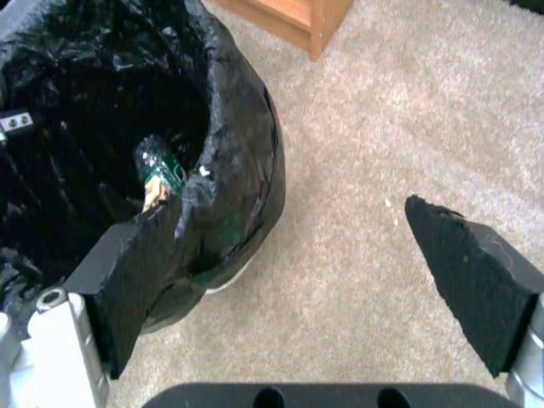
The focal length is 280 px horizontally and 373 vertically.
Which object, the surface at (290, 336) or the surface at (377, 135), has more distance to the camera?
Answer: surface at (377, 135)
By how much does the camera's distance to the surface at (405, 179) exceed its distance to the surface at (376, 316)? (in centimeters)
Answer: 7.2
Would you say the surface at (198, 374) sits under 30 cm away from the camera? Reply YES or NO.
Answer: NO
